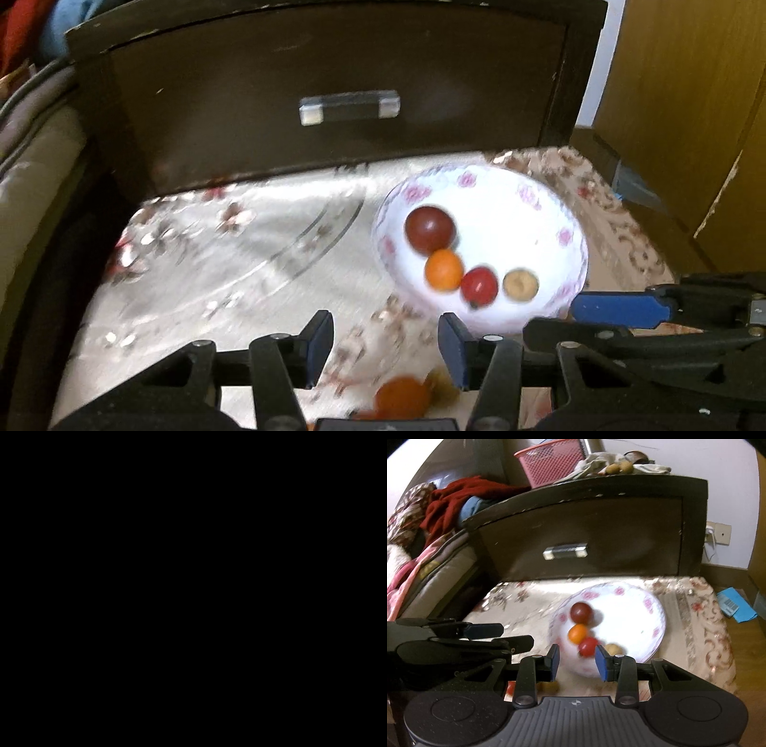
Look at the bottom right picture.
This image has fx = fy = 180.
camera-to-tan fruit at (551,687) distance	21.9 cm
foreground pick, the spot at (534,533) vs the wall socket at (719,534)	The spot at (534,533)
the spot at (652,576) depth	32.0 cm
